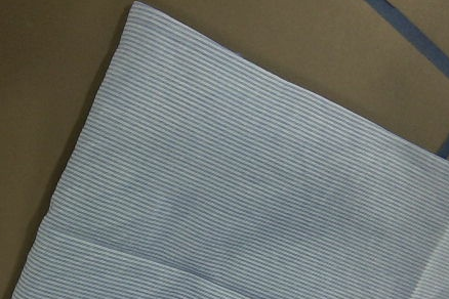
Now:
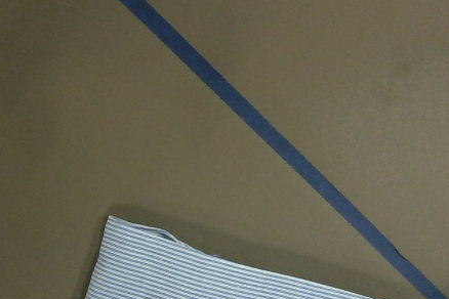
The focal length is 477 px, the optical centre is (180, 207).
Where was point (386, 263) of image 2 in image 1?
[385, 18]
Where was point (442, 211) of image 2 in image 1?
out of view
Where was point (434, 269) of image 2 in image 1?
[435, 23]
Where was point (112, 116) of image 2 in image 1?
out of view
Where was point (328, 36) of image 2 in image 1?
out of view
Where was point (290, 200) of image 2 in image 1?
out of view
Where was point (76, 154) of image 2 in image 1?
out of view
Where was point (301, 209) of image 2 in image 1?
out of view
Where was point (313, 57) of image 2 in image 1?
out of view
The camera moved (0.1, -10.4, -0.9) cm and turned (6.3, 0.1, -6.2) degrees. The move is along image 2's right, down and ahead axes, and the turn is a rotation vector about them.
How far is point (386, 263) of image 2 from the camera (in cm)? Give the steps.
Match in image 1: (385, 18)
Lens distortion: small
Corrected for the turn = (385, 18) rotated by (-6.3, -0.1, 6.2) degrees = (393, 98)
Disparity in y = 98 - 263 = -165 px
Pixels from centre = 98 - 207 = -109 px
Depth = (focal length * move down - pixels from centre * move ahead) / disparity = (477 * (-10.4) - (-109) * (-0.9)) / (-165) = (-4960.8 - 98.1) / (-165) = -5058.9 / (-165) = 30.7 cm
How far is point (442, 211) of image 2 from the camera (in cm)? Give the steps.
Match in image 1: out of view, so can't triangulate
Depth ~ 30.7 cm
